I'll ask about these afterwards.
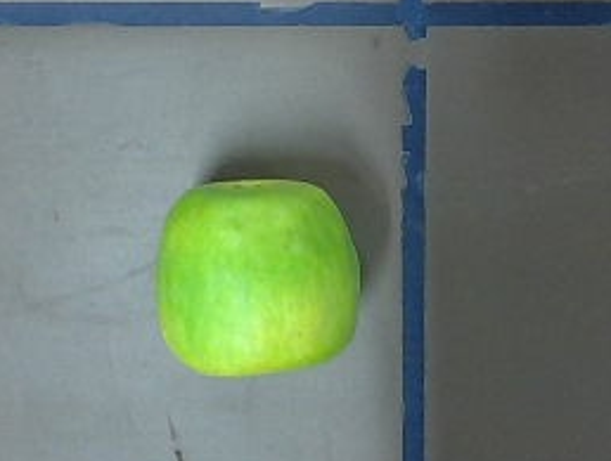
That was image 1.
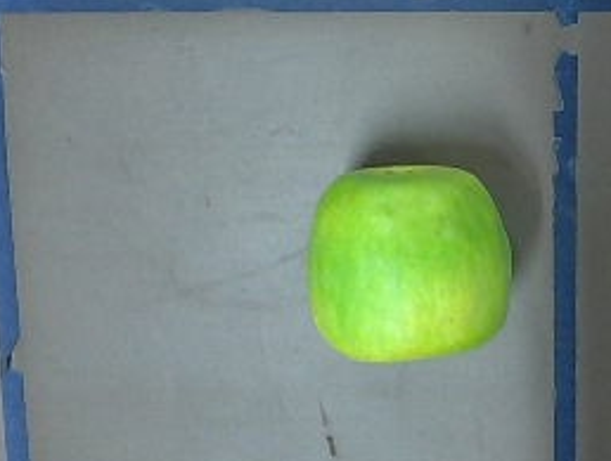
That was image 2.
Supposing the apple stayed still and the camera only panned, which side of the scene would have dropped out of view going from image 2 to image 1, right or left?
left
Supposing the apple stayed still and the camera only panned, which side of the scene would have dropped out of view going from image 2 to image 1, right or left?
left
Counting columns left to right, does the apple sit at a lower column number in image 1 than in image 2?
yes
